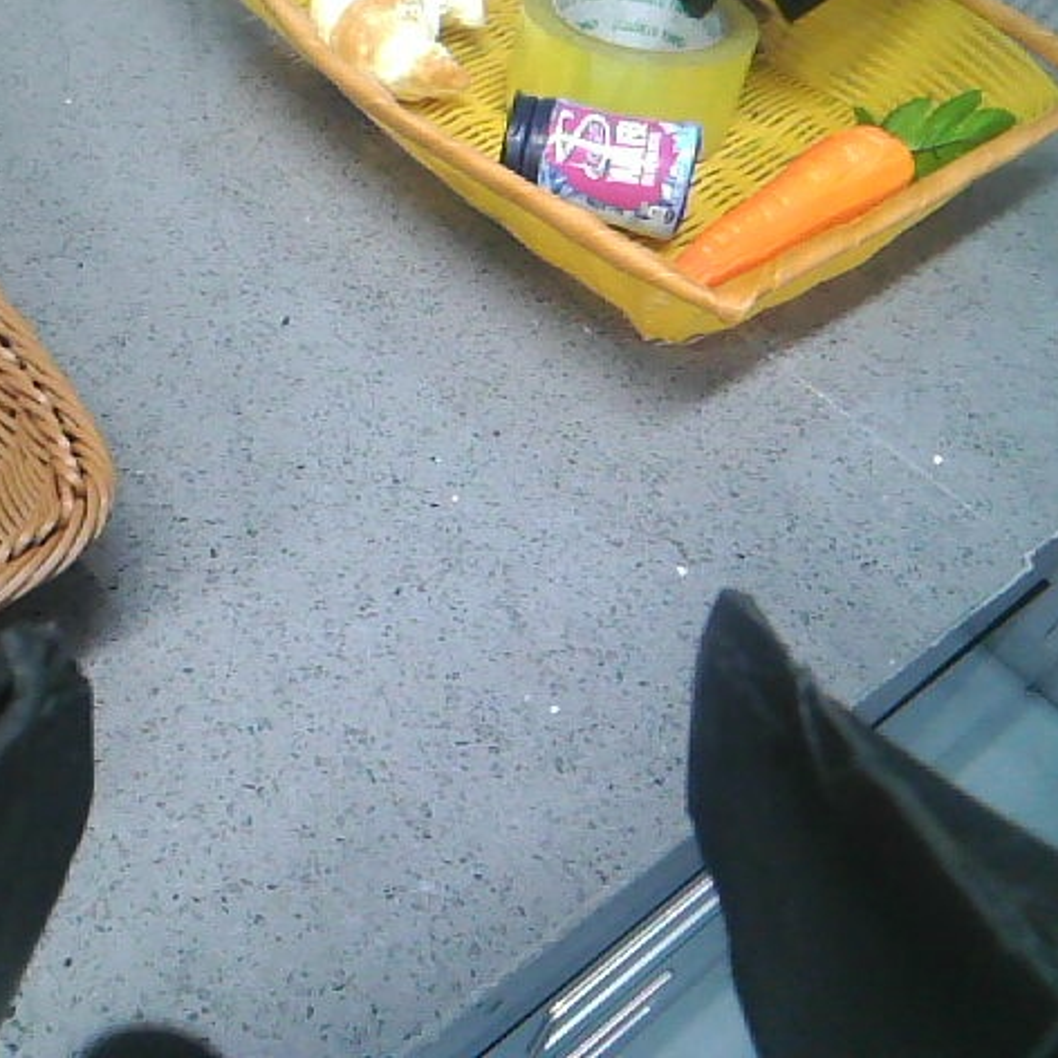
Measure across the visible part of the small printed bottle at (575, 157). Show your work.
True size ≈ 7.5 cm
Opposite edges: (505, 141), (689, 184)
Size in the image = sqrt((689 - 505)^2 + (184 - 141)^2) = 189 px
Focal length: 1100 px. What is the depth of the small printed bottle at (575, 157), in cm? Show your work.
Depth = focal length * true size / size in the image = 1100 * 7.5 / 189 = 43.7 cm
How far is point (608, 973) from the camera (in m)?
0.306
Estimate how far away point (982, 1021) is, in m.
0.070
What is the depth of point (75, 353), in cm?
41.7
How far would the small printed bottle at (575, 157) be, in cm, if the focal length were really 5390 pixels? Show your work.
Depth = focal length * true size / size in the image = 5390 * 7.5 / 189 = 213.9 cm
